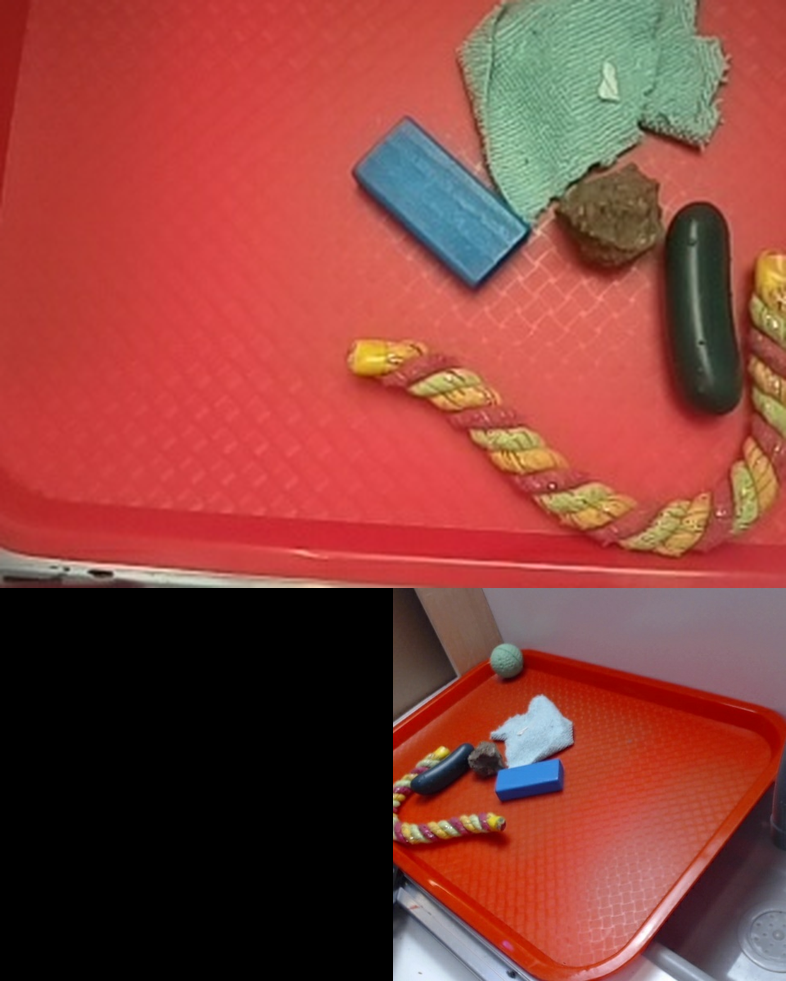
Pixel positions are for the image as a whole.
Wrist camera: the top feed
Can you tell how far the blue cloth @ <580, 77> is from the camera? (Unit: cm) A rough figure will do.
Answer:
29 centimetres
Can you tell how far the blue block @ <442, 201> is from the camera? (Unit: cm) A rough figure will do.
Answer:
28 centimetres
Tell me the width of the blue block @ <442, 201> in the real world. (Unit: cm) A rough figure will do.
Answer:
3 centimetres
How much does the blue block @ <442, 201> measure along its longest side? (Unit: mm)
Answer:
63 millimetres
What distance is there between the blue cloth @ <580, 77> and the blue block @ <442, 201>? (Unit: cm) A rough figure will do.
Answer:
7 centimetres
